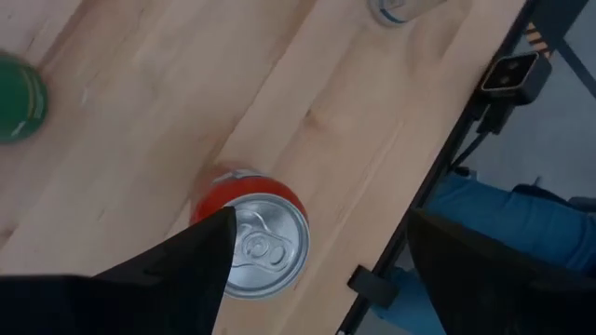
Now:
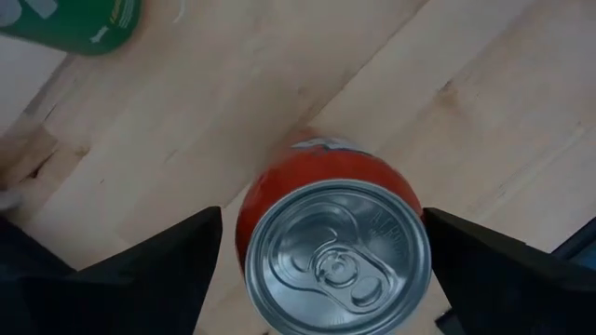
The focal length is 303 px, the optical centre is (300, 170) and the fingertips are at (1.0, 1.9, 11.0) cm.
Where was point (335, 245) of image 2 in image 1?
[252, 233]
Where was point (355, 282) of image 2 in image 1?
[269, 252]
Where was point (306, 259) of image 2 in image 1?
[237, 246]
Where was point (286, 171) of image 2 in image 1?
[211, 198]
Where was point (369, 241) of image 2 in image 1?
[271, 226]
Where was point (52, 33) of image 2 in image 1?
out of view
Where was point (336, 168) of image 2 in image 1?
[243, 189]
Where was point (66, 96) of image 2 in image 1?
out of view
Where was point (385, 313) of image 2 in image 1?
[292, 266]
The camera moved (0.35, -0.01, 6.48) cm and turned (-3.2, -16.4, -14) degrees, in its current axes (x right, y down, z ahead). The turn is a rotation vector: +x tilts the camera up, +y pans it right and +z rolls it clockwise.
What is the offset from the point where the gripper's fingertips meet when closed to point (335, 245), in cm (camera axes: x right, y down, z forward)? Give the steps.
In image 1: (252, 233)
Lens distortion: small
Without the rotation = (252, 233) rotated by (3.2, 16.4, 14) degrees = (327, 212)
Parallax in y = 212 - 245 = -33 px
Pixels from centre = 212 - 170 = 42 px
Depth = (focal length * move down - pixels from centre * move ahead) / parallax = (303 * (-0.01) - 42 * 6.48) / (-33) = (-3.03 - 272.16) / (-33) = -275.19 / (-33) = 8.3 cm
Right of the camera = (x - centre x) * depth / focal length = (335 - 300) * 8.3 / 303 = 1.0 cm
Down from the camera = (y - centre y) * depth / focal length = (245 - 170) * 8.3 / 303 = 2.1 cm
Offset = (right, down, depth) - fingertips = (1.0, 2.1, 8.3) - (1.0, 1.9, 11.0) = (0.0, 0.2, -2.7) cm
Between the fingers? maybe
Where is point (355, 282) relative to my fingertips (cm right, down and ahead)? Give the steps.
In image 1: (269, 252)
Lens distortion: small
Without the rotation = (269, 252) rotated by (3.2, 16.4, 14) degrees = (339, 235)
Parallax in y = 235 - 282 = -47 px
Pixels from centre = 235 - 170 = 65 px
Depth = (focal length * move down - pixels from centre * move ahead) / parallax = (303 * (-0.01) - 65 * 6.48) / (-47) = (-3.03 - 421.2) / (-47) = -424.23 / (-47) = 9.0 cm
Right of the camera = (x - centre x) * depth / focal length = (355 - 300) * 9.0 / 303 = 1.6 cm
Down from the camera = (y - centre y) * depth / focal length = (282 - 170) * 9.0 / 303 = 3.3 cm
Offset = (right, down, depth) - fingertips = (1.6, 3.3, 9.0) - (1.0, 1.9, 11.0) = (0.6, 1.4, -2.0) cm
Between the fingers? yes
